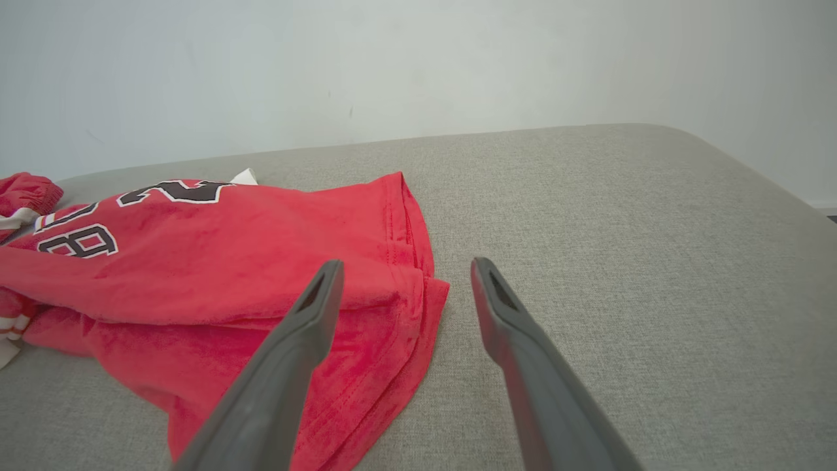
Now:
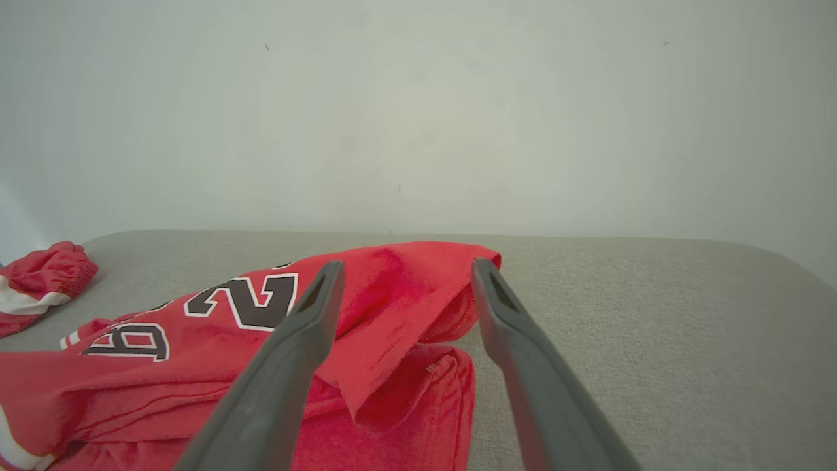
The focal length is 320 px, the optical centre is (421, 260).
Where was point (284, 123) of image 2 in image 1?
[229, 48]
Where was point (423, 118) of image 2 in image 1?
[367, 33]
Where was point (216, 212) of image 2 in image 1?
[168, 154]
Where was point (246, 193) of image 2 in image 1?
[197, 130]
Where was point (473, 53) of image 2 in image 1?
out of view
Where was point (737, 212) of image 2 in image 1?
[648, 107]
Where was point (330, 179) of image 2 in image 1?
[282, 105]
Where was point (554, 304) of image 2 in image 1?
[489, 161]
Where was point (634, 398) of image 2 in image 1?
[546, 202]
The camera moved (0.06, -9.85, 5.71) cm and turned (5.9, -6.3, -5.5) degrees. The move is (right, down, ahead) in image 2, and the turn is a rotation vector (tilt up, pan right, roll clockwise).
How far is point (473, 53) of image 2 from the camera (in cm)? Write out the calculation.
Same point in image 1: out of view, so can't triangulate
Depth by eye ≈ 43.9 cm
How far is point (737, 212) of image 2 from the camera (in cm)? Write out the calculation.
Same point in image 1: (648, 107)
Lens distortion: too large to triangulate
Depth by eye ≈ 46.6 cm
